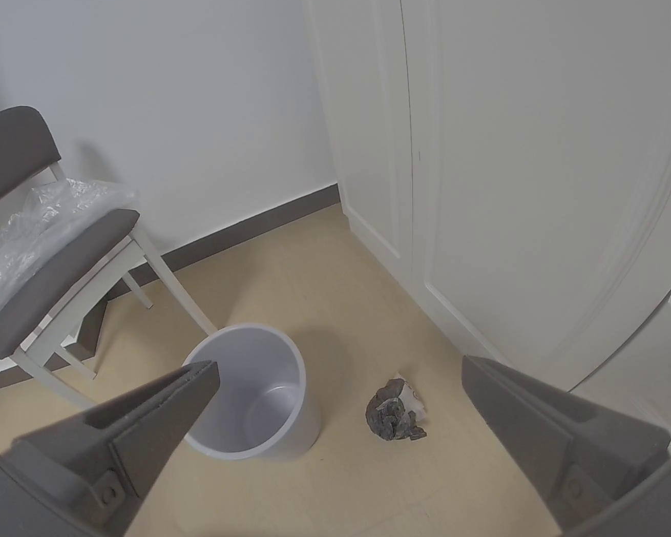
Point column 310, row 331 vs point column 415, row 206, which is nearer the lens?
point column 415, row 206
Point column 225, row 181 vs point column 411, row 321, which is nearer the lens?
point column 411, row 321
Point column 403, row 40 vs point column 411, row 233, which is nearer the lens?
point column 403, row 40
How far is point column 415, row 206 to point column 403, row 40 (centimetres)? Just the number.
29.0
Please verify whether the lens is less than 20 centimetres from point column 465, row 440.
No.
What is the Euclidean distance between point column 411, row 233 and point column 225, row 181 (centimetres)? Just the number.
68.6
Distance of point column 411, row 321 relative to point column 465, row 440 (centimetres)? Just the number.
31.4
